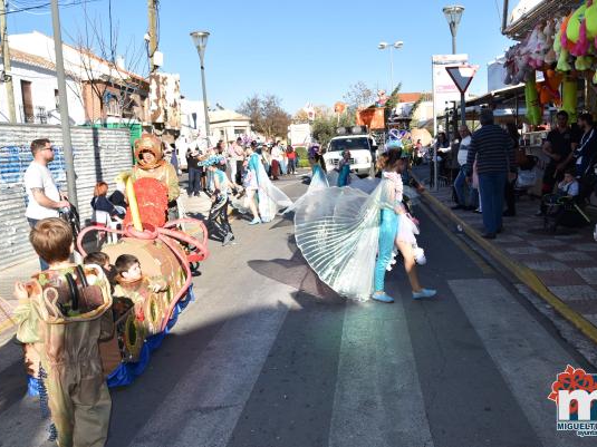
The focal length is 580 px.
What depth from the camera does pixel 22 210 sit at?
31.6 feet

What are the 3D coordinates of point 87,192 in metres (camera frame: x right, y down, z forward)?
(-4.46, -0.66, 12.20)

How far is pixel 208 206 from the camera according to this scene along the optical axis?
55.4 ft

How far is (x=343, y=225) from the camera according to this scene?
5.87 m

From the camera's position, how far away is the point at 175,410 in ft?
12.4

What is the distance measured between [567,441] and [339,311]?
9.10 ft

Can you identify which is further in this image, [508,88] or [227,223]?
[508,88]

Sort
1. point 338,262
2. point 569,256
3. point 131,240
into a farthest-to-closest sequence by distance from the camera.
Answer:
point 569,256, point 338,262, point 131,240

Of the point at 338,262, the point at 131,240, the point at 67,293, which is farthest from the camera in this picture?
the point at 338,262

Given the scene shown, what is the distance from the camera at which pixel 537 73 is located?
1049 centimetres

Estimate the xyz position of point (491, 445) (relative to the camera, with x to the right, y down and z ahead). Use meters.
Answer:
(1.06, 1.22, 3.17)

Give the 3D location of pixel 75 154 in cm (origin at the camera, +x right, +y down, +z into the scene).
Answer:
(-451, -140, 1165)

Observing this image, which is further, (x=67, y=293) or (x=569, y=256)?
(x=569, y=256)

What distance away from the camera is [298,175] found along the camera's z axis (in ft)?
105

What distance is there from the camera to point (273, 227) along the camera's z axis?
1207 cm

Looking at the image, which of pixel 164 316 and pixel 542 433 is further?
pixel 164 316

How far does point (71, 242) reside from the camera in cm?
303

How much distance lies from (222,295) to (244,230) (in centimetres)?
560

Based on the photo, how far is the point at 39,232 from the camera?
9.64 feet

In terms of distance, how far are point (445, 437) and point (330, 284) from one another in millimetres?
2648

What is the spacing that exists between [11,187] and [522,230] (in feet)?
27.8

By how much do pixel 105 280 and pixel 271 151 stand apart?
88.9 feet

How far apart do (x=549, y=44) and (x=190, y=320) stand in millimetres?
6751
